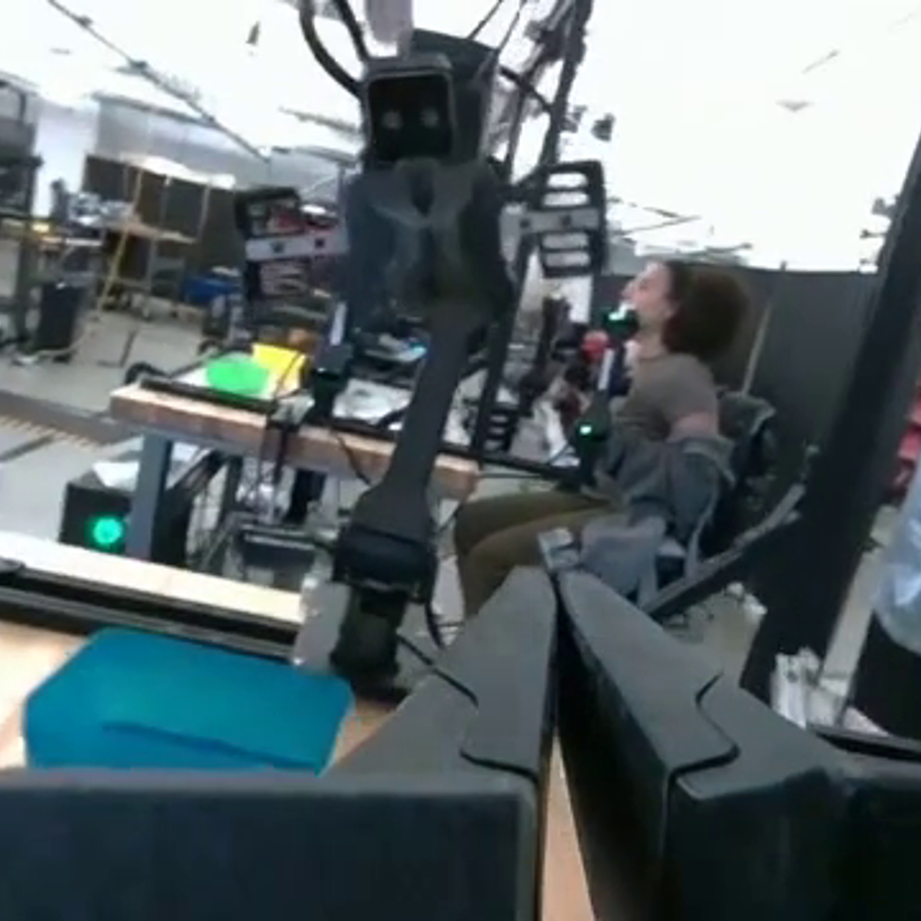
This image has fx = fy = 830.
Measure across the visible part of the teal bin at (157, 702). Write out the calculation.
Physical span ≈ 20.2 cm
Edge pixels: (32, 697), (349, 705)
Span in pixels = sqrt((349 - 32)^2 + (705 - 697)^2) = 317 px
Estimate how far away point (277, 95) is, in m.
5.203
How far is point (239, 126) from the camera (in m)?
5.245
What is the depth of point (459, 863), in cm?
3.5
